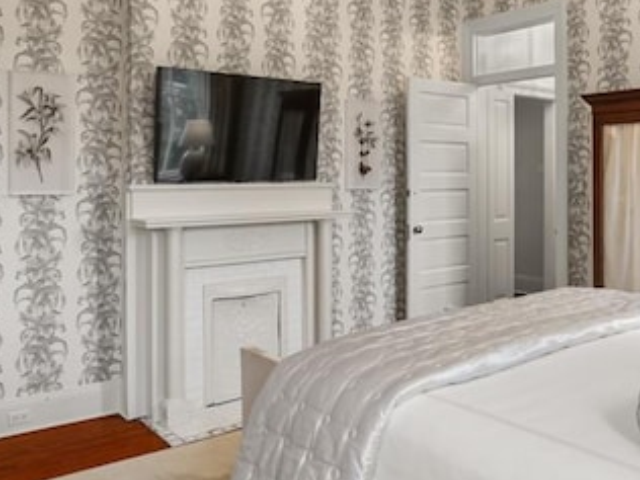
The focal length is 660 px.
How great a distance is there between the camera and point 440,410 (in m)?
1.56

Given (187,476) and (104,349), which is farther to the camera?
(104,349)

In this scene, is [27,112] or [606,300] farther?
[27,112]

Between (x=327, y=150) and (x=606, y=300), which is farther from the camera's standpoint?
(x=327, y=150)

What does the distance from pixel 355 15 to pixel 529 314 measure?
290cm

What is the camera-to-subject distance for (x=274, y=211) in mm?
3953

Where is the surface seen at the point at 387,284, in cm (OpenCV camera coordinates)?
(50, 32, 486)

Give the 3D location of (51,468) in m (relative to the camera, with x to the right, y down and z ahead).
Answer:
(-1.18, 1.00, 3.08)

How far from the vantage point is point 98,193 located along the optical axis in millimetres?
3626

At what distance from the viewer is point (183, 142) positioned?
3579 mm

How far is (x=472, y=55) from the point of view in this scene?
198 inches

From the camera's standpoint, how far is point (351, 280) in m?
4.66

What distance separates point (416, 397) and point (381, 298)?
3.21 m

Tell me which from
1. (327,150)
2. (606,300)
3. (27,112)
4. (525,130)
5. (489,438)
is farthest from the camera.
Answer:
(525,130)

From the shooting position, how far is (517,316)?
2.32m

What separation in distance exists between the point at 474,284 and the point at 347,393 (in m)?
3.68

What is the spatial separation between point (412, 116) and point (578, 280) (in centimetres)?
158

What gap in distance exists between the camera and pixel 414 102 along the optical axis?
14.9ft

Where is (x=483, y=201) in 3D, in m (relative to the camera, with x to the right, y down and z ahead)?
(1.34, -0.32, 5.34)

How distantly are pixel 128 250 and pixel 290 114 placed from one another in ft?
4.04

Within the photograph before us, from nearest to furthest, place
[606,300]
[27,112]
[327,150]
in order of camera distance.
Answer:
[606,300], [27,112], [327,150]

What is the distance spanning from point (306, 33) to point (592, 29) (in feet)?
6.19

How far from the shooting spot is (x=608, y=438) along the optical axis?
1356 millimetres
